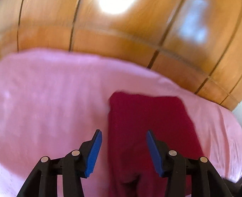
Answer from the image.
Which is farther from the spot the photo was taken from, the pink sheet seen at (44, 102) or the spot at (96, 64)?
the spot at (96, 64)

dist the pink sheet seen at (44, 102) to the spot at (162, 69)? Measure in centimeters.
approx. 53.6 centimeters

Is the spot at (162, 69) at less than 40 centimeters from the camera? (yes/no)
no

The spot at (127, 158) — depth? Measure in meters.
approx. 0.168 meters

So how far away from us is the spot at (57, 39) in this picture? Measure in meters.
approx. 0.418 meters

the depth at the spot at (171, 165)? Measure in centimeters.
approx. 6.3 centimeters

